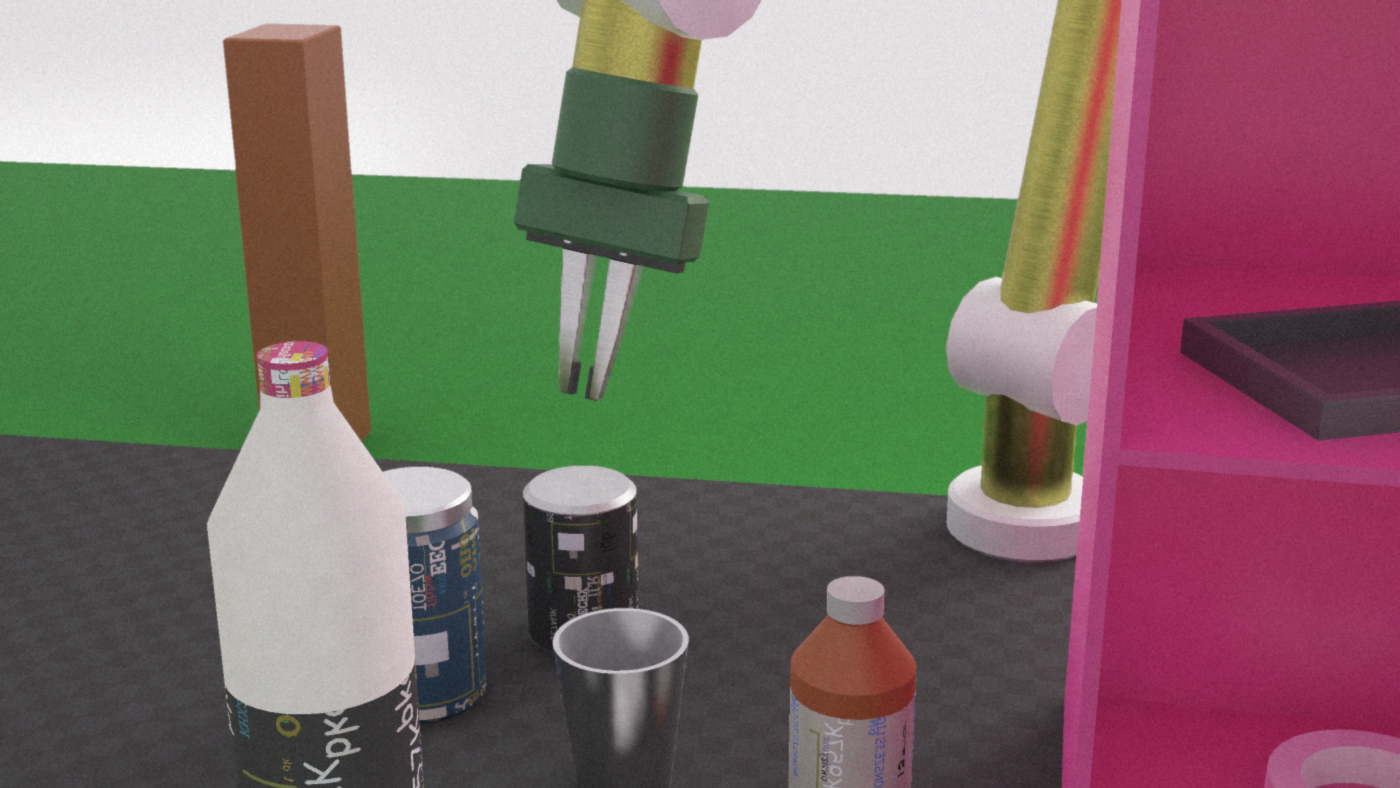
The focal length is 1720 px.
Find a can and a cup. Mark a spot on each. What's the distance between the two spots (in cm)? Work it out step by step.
Can: at (578, 546), depth ≈ 109.7 cm
Cup: at (622, 705), depth ≈ 92.5 cm
Offset in the image plane ≈ 7.9 cm
Depth offset = 109.7 - 92.5 = 17.2 cm
Total distance = sqrt(offset in the image plane^2 + depth offset^2) = sqrt(7.9^2 + 17.2^2) = 18.9 cm
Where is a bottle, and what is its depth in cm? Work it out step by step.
Location: (852, 696)
Edges: (791, 681), (915, 684)
Apparent size = sqrt((915 - 791)^2 + (684 - 681)^2) = 124 px
Real size ≈ 6.5 cm
Distance from the camera = focal length * real size / apparent size = 1720 * 6.5 / 124 = 90.2 cm
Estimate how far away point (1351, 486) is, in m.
0.990
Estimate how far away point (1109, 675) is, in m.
1.063
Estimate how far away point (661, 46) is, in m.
0.904
